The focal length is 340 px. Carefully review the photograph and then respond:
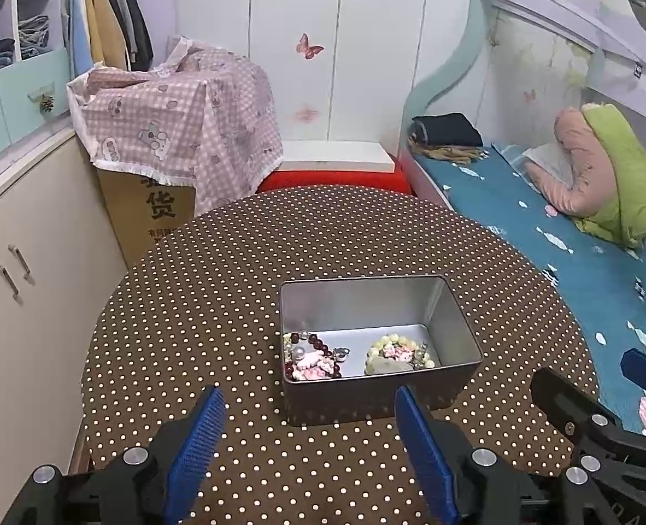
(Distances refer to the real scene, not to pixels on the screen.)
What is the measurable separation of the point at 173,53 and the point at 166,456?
5.252 ft

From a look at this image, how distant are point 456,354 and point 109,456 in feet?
0.983

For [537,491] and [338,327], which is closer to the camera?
[537,491]

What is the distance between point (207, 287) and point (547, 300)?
421 millimetres

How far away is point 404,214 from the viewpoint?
495mm

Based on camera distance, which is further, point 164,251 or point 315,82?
point 315,82

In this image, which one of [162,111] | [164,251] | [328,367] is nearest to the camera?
[328,367]

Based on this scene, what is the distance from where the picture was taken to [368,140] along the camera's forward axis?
1.708 m

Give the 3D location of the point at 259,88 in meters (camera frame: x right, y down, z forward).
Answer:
(-0.254, -0.731, 1.262)

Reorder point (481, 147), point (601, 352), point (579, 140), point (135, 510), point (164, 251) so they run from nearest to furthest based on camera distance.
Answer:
1. point (135, 510)
2. point (164, 251)
3. point (601, 352)
4. point (579, 140)
5. point (481, 147)

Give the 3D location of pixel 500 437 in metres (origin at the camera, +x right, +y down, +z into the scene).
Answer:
(0.155, 0.144, 0.231)

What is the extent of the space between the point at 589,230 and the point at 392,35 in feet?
4.099

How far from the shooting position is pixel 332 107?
1.579 metres

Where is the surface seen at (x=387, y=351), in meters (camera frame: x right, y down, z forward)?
(0.058, 0.078, 0.291)

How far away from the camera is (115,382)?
0.834 ft

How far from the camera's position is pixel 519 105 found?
1.532m

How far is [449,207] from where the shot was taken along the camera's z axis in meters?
1.185

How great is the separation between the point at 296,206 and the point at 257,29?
4.295 feet

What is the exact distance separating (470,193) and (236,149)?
34.84 inches

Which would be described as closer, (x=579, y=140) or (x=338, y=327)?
(x=338, y=327)

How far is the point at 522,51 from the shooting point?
1325mm

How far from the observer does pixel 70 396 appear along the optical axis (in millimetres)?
742

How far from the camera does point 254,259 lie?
1.311ft
